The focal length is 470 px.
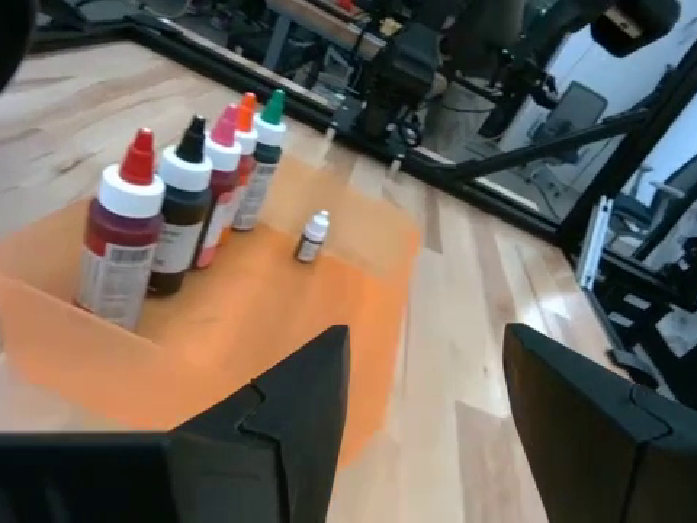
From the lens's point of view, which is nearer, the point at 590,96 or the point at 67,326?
the point at 67,326

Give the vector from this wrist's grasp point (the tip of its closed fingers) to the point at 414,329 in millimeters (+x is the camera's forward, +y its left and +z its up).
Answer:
(303, -39, -39)

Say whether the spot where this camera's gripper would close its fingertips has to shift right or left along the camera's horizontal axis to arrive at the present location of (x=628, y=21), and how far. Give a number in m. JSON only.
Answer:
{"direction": "right", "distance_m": 0.190}

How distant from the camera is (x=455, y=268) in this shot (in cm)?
53.8

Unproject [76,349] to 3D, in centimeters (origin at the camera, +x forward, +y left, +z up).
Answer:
(21.6, 11.9, -3.9)

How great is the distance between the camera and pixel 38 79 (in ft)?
1.603

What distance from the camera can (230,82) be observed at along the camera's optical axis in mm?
705

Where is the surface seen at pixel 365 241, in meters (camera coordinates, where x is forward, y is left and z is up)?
(0.437, -0.016, 0.018)

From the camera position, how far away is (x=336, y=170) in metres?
0.624

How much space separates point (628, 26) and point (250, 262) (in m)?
0.347

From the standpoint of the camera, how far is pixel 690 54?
23.83 inches

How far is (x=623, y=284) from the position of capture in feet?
2.515

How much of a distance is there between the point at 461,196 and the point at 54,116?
533 millimetres

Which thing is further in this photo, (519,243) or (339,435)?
(519,243)

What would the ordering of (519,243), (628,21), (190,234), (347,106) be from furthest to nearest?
(347,106) → (519,243) → (628,21) → (190,234)

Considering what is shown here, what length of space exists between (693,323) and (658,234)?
2.351 ft

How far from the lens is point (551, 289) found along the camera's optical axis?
1.972 feet

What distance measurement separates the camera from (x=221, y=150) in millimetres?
303

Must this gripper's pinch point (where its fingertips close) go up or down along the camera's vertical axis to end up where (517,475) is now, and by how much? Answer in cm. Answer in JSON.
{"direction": "down", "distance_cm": 13.2}

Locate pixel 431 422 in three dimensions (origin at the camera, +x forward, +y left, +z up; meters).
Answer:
(0.330, -0.060, -0.114)

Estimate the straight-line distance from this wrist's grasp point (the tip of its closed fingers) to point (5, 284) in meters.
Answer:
0.186

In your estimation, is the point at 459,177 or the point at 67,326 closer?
the point at 67,326

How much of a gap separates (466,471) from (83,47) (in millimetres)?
636

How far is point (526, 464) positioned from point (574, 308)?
0.312m

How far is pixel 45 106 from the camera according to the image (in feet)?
1.489

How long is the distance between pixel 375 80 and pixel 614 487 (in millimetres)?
683

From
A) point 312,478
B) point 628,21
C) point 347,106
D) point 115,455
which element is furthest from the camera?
point 347,106
